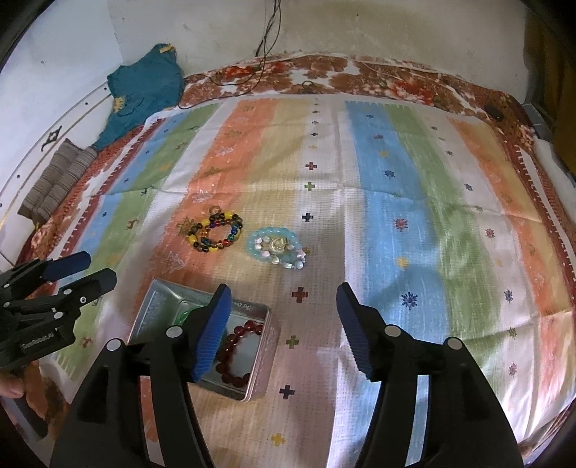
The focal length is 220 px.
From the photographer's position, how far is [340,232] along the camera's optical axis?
294 millimetres

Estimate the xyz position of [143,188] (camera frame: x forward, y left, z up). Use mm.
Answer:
(402, 314, 102)

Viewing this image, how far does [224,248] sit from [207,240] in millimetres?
29

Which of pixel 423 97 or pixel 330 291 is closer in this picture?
pixel 330 291

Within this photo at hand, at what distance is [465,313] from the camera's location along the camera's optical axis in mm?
206

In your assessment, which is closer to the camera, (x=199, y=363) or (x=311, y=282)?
(x=199, y=363)

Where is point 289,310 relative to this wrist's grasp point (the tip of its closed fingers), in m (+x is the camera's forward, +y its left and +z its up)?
(0.118, -0.002, -0.050)

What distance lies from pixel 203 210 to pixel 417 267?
0.34m

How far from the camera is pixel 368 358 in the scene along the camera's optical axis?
0.227 feet

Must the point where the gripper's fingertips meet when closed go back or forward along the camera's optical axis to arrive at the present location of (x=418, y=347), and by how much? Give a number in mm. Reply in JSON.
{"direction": "back", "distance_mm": 63}

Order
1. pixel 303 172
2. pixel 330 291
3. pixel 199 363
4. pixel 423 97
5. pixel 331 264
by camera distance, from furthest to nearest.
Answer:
pixel 423 97 → pixel 303 172 → pixel 331 264 → pixel 330 291 → pixel 199 363

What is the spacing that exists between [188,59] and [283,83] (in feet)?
1.88

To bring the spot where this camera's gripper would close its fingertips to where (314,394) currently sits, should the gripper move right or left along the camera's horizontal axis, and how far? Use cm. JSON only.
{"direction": "right", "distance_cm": 2.6}

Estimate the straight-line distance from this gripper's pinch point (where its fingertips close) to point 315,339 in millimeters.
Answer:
112

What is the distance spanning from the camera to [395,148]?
39.6 centimetres

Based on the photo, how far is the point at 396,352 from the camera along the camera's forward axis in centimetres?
6.5

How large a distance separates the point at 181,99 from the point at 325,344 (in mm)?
930

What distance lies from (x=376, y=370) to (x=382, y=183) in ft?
1.10

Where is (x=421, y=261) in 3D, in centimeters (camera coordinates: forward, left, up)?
(26.0, -18.1, -3.5)

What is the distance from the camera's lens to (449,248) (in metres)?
0.26

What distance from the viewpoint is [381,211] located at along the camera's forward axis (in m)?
0.30

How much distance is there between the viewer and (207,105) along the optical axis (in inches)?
24.02

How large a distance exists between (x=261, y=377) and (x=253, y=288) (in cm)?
11.9

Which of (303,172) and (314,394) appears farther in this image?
(303,172)

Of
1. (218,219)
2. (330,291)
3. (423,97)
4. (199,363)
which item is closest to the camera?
(199,363)

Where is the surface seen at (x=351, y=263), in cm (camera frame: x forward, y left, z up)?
(26.6, -8.0, -3.4)

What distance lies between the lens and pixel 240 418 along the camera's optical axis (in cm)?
17.0
